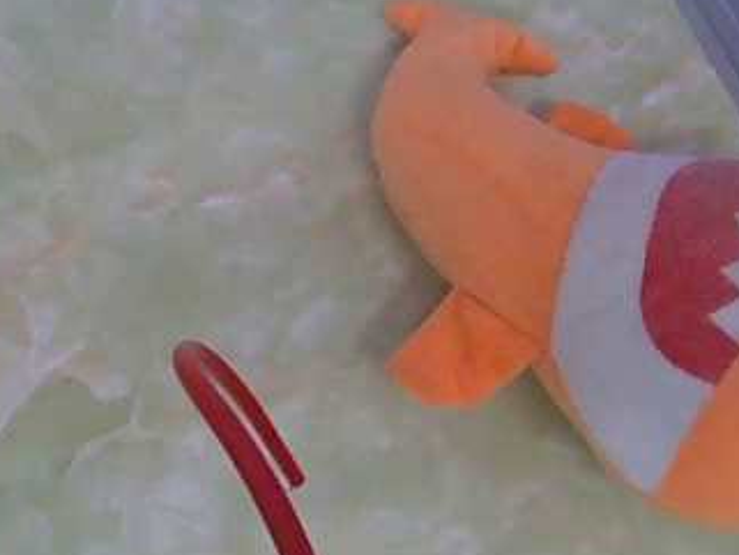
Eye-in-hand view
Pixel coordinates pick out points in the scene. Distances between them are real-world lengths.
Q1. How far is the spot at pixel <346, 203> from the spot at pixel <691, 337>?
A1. The Euclidean distance from the spot at pixel <346, 203> to the spot at pixel <691, 337> measures 13.7 cm.

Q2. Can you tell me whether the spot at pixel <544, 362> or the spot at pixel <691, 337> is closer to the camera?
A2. Of the spot at pixel <544, 362> and the spot at pixel <691, 337>, the lower depth value goes to the spot at pixel <691, 337>.

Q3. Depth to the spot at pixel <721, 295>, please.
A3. The spot at pixel <721, 295> sits 23.7 cm from the camera.

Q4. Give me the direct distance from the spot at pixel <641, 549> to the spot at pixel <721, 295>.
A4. The distance of the spot at pixel <641, 549> from the spot at pixel <721, 295> is about 10.5 cm.

